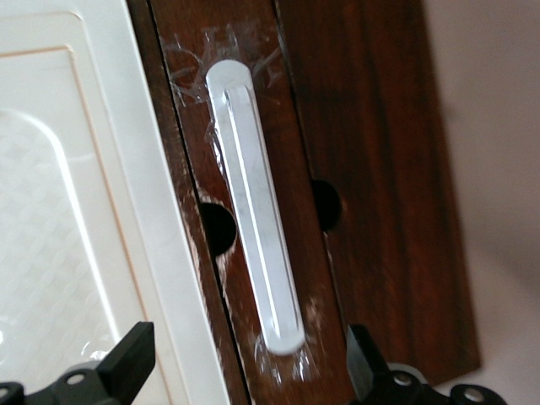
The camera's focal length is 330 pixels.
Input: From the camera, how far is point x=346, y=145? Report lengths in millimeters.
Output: 240 millimeters
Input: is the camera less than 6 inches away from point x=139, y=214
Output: No
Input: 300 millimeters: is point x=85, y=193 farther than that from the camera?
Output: No
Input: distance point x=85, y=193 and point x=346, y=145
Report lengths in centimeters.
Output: 18.1 centimeters
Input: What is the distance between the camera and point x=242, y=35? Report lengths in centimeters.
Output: 21.8 centimeters
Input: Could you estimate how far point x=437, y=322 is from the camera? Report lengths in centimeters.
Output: 27.6 centimeters
